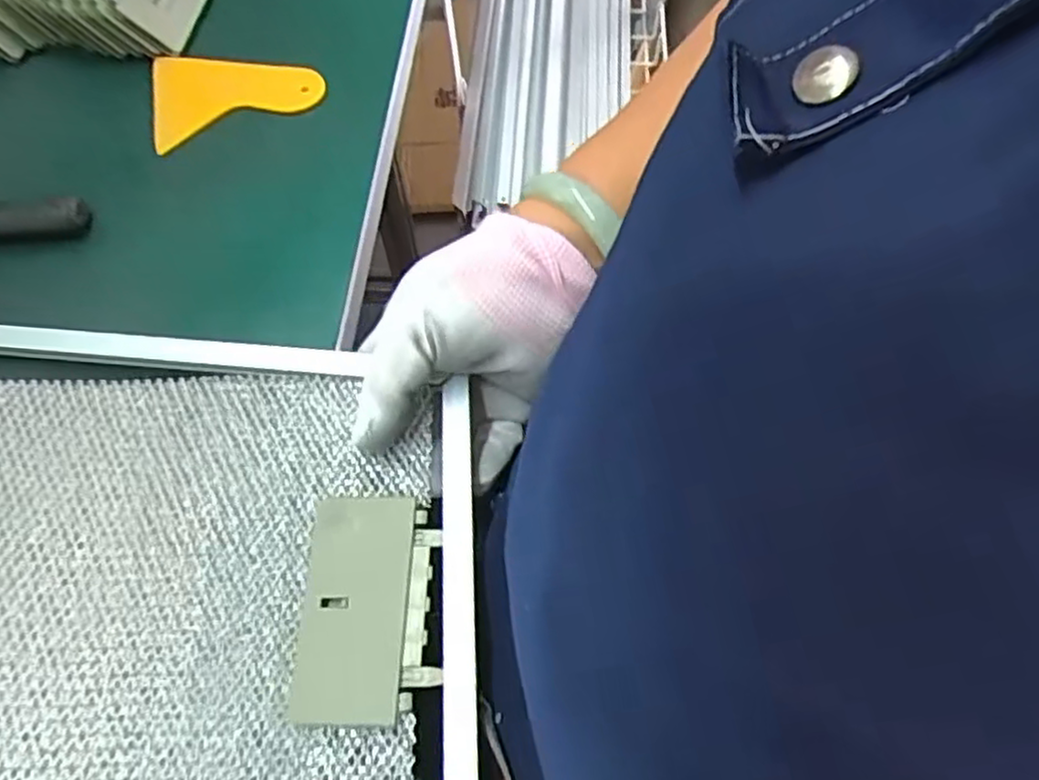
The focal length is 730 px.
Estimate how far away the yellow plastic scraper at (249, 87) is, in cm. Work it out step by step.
Edges: (151, 94), (327, 94)
True size ≈ 10.8 cm
Size in the image = 327 − 151 = 176 px
Distance = focal length × true size / size in the image = 730 × 10.8 / 176 = 44.8 cm
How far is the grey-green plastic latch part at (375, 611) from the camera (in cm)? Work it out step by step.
Edges: (367, 496), (367, 726)
True size ≈ 8.9 cm
Size in the image = 726 − 496 = 230 px
Distance = focal length × true size / size in the image = 730 × 8.9 / 230 = 28.2 cm
